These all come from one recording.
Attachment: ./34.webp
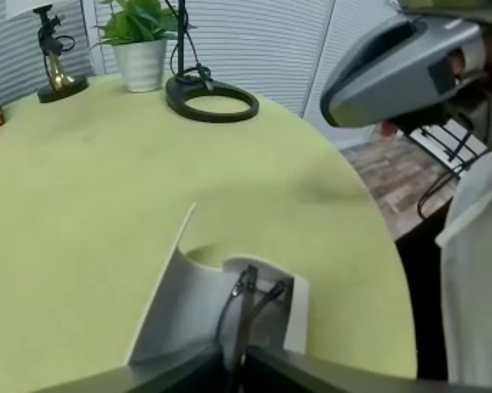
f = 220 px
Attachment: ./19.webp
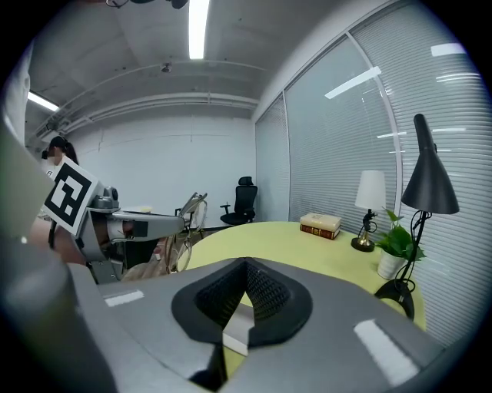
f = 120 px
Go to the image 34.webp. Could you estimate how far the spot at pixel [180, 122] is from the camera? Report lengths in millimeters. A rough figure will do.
314 millimetres.
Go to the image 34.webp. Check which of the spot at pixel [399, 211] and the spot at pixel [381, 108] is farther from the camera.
The spot at pixel [399, 211].
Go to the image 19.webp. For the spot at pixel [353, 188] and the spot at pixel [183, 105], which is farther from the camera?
The spot at pixel [183, 105].
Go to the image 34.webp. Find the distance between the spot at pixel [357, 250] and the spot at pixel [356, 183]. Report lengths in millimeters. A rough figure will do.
111 millimetres.
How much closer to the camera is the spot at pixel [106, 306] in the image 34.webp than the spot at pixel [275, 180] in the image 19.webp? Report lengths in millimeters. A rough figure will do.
1631 millimetres.
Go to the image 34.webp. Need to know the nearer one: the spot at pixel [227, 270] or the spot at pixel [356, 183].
The spot at pixel [227, 270].
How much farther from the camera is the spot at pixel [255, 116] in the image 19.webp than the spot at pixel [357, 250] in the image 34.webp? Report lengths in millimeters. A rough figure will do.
2093 millimetres.
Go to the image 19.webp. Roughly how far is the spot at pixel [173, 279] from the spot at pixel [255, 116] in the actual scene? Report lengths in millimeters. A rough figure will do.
2918 millimetres.
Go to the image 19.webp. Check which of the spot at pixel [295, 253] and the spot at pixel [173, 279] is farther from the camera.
The spot at pixel [295, 253].
